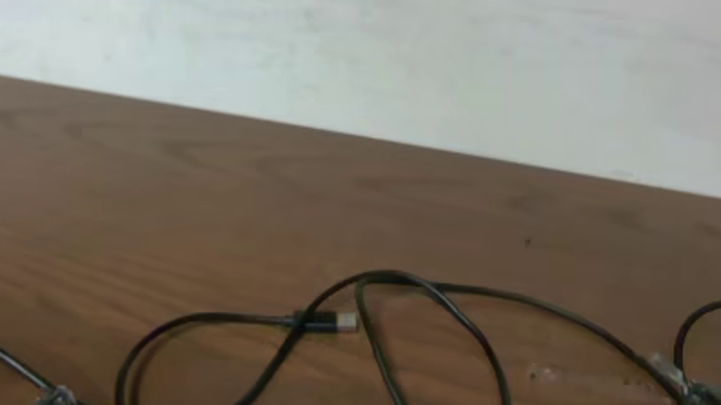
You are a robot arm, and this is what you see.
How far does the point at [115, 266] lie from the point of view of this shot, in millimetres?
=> 400 millimetres
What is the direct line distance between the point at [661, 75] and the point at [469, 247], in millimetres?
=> 255 millimetres
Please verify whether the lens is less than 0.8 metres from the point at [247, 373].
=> yes
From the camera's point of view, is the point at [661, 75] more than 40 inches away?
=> no
